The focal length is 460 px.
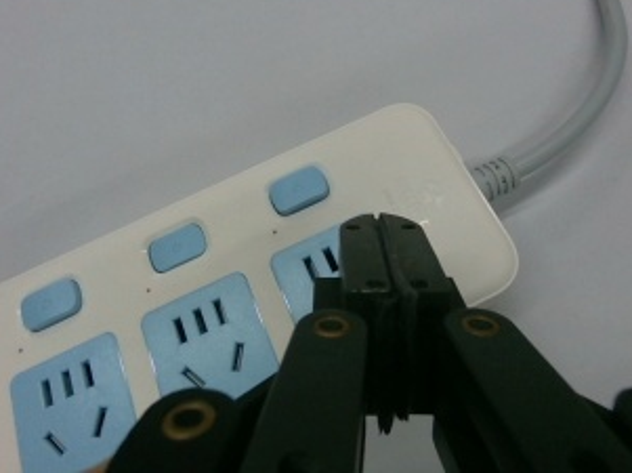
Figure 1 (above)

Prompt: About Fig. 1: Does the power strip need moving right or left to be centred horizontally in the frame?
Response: right

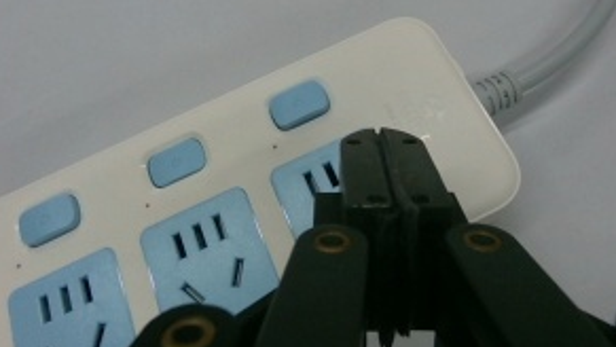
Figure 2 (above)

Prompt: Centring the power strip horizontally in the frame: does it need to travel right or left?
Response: right

